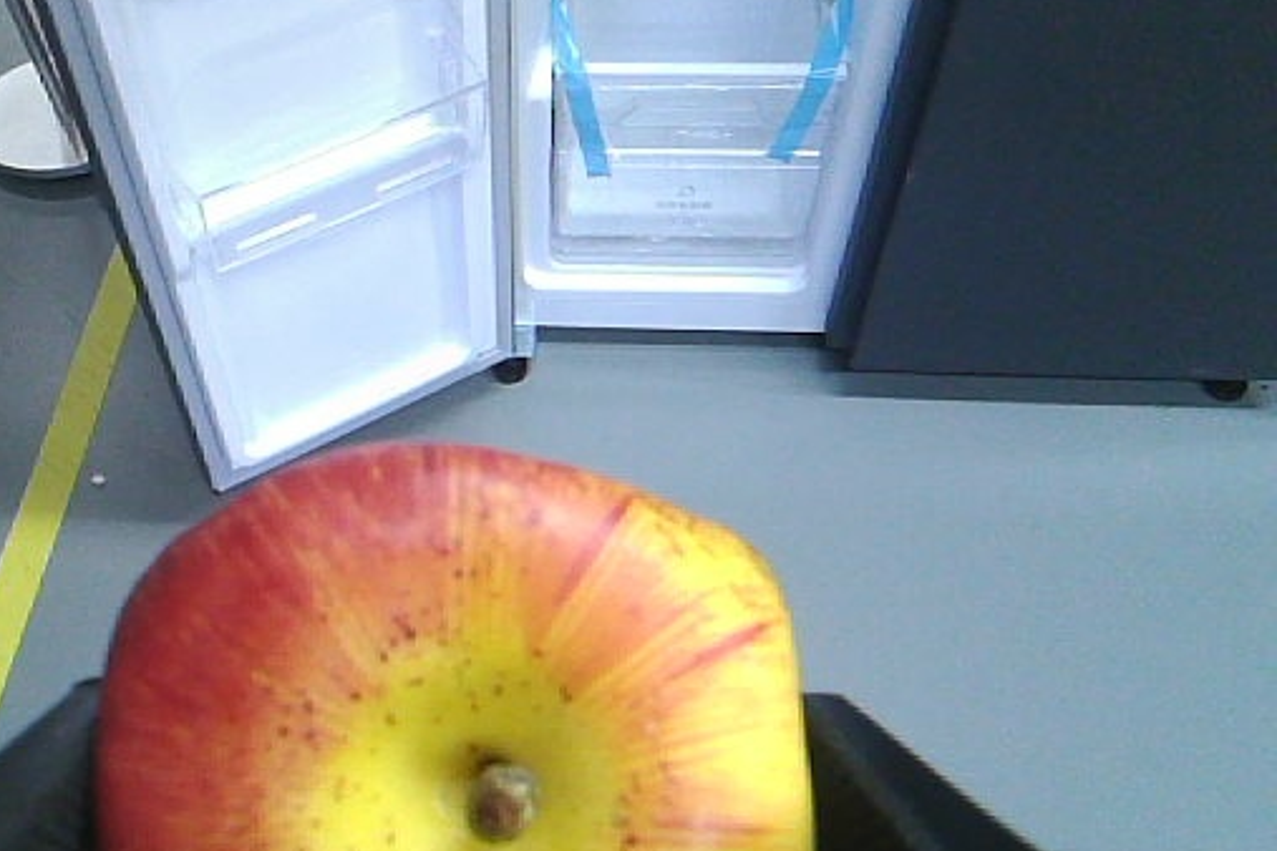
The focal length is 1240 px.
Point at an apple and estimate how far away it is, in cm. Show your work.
Position in the image: (457, 796)
Opposite edges: (96, 776), (807, 776)
Size in pixels = 807 - 96 = 711 px
Physical size ≈ 5.6 cm
Distance = focal length · physical size / size in pixels = 1240 · 5.6 / 711 = 9.8 cm
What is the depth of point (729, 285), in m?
1.446
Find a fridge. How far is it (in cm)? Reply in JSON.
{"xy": [406, 139], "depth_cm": 110.2}
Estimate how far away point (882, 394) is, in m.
1.443
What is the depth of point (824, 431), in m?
1.411
